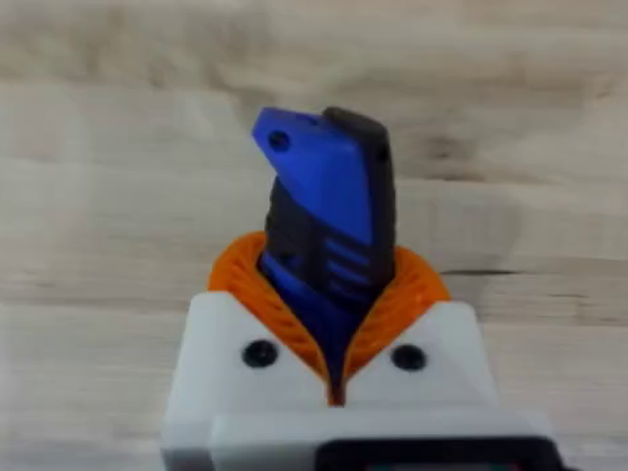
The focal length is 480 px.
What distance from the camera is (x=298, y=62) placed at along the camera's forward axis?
0.294 meters

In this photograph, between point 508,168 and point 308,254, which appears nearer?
point 308,254

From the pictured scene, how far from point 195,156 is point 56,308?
13.6 cm

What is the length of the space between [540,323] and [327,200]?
236mm

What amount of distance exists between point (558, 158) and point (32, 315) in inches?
14.07

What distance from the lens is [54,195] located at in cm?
30.6

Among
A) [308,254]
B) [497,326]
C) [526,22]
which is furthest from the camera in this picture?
[497,326]

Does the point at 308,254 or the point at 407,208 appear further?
the point at 407,208

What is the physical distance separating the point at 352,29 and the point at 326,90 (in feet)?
0.131

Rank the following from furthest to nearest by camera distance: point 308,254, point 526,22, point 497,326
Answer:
point 497,326 > point 526,22 > point 308,254

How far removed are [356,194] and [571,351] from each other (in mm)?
254

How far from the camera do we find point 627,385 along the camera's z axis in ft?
1.078

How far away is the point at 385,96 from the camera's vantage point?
298 millimetres

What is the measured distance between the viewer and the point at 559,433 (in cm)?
33.2

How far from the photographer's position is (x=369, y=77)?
0.296 m

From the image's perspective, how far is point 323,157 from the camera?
0.151 m

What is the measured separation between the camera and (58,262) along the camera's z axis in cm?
31.2

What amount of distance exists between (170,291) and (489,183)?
0.220 meters

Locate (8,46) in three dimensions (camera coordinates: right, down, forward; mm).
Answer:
(-185, -115, 291)

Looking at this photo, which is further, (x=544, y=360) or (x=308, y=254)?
(x=544, y=360)

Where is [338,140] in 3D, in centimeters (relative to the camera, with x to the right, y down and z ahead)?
(0.8, -3.0, 15.0)

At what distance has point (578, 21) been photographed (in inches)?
11.47

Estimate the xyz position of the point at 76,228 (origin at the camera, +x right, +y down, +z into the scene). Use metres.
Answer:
(-0.152, -0.005, 0.309)
